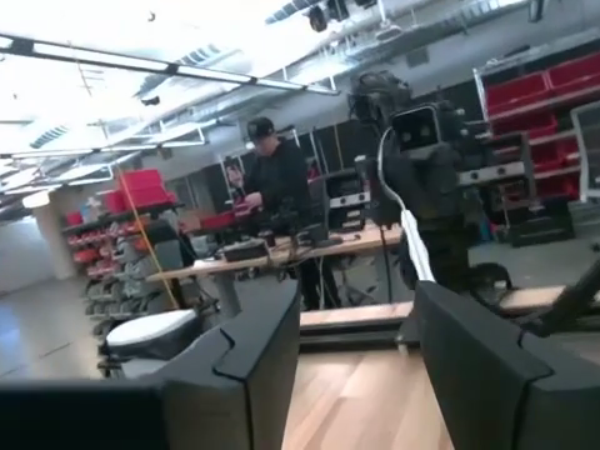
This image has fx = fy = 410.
Question: In this picture, how far from the camera is the spot at (283, 34) (m)?
Answer: roughly 4.27 m

Question: distance from the spot at (283, 34) to the spot at (584, 124) (m)?
Answer: roughly 2.97 m

Question: how far away is the spot at (324, 411) from the camera in this shot
Measure in m.
Answer: roughly 0.47 m

Question: What is the distance between the camera and the spot at (149, 101) (m)?
Answer: roughly 4.98 m

Question: Which is at a greater distance from the camera, the spot at (134, 144) or the spot at (440, 65)?
Answer: the spot at (134, 144)

Question: What's the 3D distance the spot at (149, 101) to the spot at (46, 54) (m)?
Answer: roughly 2.25 m

